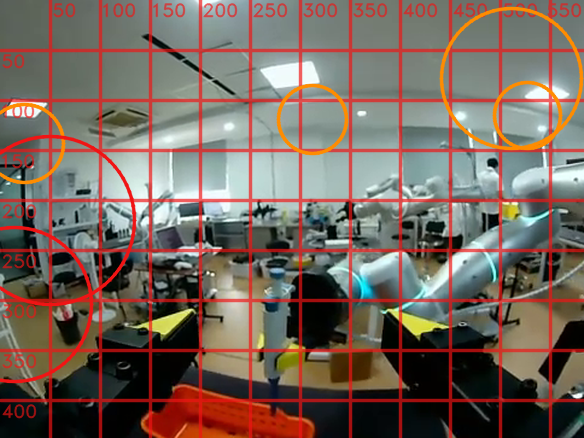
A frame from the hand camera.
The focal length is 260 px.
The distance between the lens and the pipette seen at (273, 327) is twenty-seven centimetres.
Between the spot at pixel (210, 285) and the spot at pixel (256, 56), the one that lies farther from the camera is the spot at pixel (210, 285).
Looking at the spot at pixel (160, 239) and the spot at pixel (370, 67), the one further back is the spot at pixel (370, 67).
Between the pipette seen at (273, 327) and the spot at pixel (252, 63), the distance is two hundred seventy-five centimetres.
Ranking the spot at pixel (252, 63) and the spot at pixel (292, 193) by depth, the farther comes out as the spot at pixel (292, 193).
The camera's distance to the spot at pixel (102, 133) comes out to three hundred twenty-five centimetres.
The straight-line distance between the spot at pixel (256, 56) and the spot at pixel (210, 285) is two hundred seventy-four centimetres.
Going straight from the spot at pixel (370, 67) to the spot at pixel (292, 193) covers three hundred nine centimetres.
